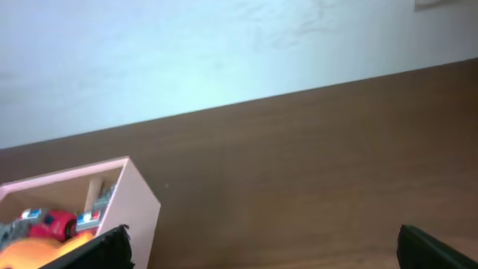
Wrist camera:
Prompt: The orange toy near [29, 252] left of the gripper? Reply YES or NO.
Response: YES

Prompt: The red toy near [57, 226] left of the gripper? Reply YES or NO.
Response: YES

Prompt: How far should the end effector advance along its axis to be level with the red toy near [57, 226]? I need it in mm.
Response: 191

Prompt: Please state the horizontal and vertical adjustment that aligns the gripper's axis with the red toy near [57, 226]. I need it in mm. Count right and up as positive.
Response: -262, -166

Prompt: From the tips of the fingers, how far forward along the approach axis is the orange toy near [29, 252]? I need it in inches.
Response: 5.2

